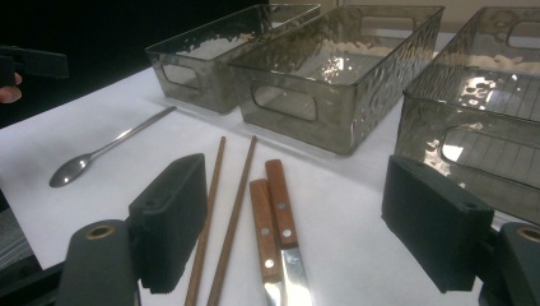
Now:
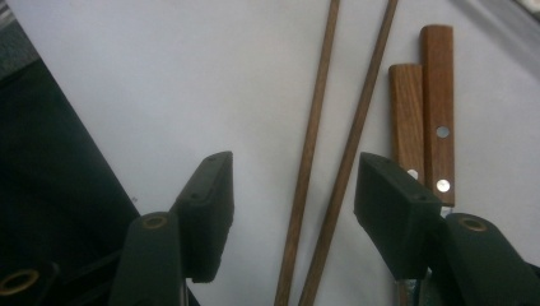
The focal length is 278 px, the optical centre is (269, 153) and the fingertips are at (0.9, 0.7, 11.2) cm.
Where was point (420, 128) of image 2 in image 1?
[268, 207]
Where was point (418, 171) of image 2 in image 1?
[268, 228]
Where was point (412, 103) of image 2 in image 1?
[261, 196]
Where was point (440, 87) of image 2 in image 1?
[277, 184]
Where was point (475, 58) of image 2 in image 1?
[300, 171]
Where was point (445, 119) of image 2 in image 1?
[282, 199]
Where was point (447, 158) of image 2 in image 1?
[287, 218]
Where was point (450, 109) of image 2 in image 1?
[285, 194]
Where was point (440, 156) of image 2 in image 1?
[282, 218]
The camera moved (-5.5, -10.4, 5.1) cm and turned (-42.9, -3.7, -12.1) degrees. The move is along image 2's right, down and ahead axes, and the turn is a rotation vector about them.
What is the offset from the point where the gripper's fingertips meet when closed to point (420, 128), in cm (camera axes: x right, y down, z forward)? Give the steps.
Match in image 1: (268, 207)
Lens distortion: small
Corrected for the turn = (268, 207) rotated by (42.9, 3.7, 12.1) degrees = (300, -18)
Disparity in y = -18 - 128 = -146 px
Pixels from centre = -18 - 153 = -171 px
Depth = (focal length × move down - pixels from centre × move ahead) / disparity = (278 × (-10.4) - (-171) × 5.1) / (-146) = (-2891.2 - (-872.1)) / (-146) = -2019.1 / (-146) = 13.8 cm
Right of the camera = (x - centre x) × depth / focal length = (420 - 269) × 13.8 / 278 = 7.5 cm
Down from the camera = (y - centre y) × depth / focal length = (128 - 153) × 13.8 / 278 = -1.2 cm
From the fingertips = (right, down, depth) - fingertips = (7.5, -1.2, 13.8) - (0.9, 0.7, 11.2) = (6.6, -1.9, 2.6) cm
Between the fingers? no
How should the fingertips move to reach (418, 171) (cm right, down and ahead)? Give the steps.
Match in image 1: (268, 228)
Lens distortion: small
Corrected for the turn = (268, 228) rotated by (42.9, 3.7, 12.1) degrees = (295, 8)
Disparity in y = 8 - 171 = -163 px
Pixels from centre = 8 - 153 = -145 px
Depth = (focal length × move down - pixels from centre × move ahead) / disparity = (278 × (-10.4) - (-145) × 5.1) / (-163) = (-2891.2 - (-739.5)) / (-163) = -2151.7 / (-163) = 13.2 cm
Right of the camera = (x - centre x) × depth / focal length = (418 - 269) × 13.2 / 278 = 7.1 cm
Down from the camera = (y - centre y) × depth / focal length = (171 - 153) × 13.2 / 278 = 0.9 cm
From the fingertips = (right, down, depth) - fingertips = (7.1, 0.9, 13.2) - (0.9, 0.7, 11.2) = (6.2, 0.2, 2.0) cm
Between the fingers? no
